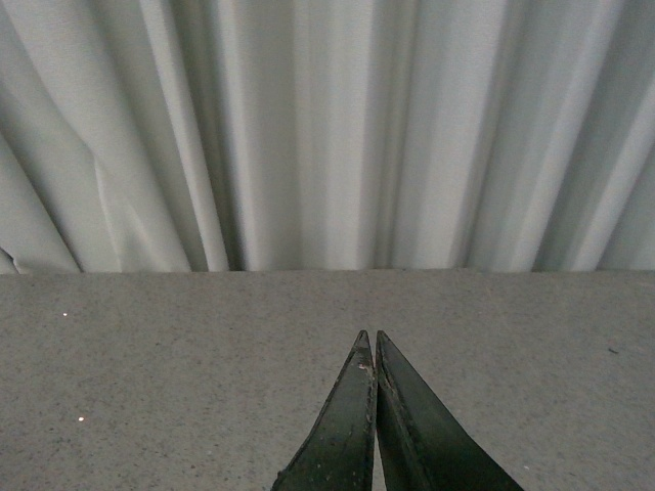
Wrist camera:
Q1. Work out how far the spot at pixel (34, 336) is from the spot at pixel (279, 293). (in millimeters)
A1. 285 mm.

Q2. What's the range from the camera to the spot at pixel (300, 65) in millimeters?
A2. 491 mm.

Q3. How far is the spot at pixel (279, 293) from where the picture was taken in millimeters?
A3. 530 mm.

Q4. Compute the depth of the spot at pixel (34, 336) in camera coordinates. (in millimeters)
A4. 461 mm.

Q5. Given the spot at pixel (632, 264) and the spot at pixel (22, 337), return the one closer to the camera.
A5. The spot at pixel (22, 337).

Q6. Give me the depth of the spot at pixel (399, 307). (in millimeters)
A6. 509 mm.

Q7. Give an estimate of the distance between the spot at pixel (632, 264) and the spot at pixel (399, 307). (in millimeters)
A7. 379 mm.

